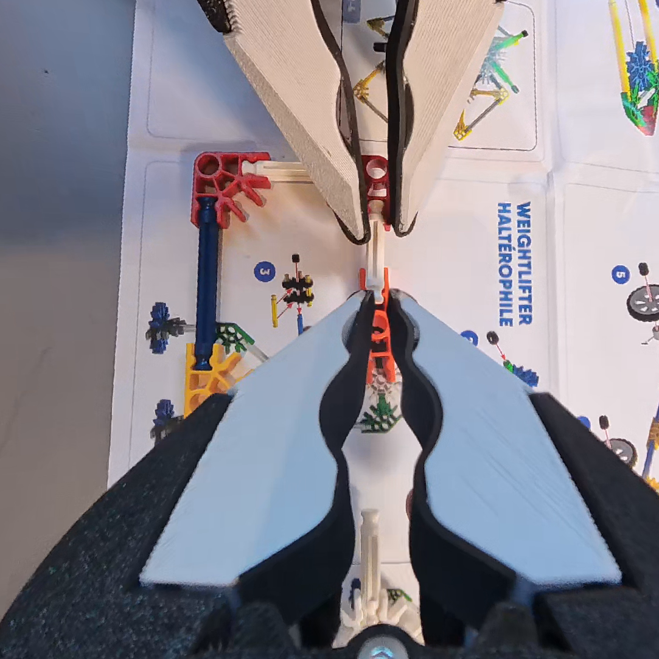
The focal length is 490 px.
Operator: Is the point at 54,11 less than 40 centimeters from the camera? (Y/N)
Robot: Y
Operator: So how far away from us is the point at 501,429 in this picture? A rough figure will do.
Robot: 8 centimeters
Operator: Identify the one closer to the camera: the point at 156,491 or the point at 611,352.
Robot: The point at 156,491
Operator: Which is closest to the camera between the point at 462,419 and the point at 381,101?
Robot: The point at 462,419
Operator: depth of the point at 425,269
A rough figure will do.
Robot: 17 centimeters
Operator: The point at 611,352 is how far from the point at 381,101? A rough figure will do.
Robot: 12 centimeters
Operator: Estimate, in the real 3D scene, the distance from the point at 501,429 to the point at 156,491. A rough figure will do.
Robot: 6 centimeters
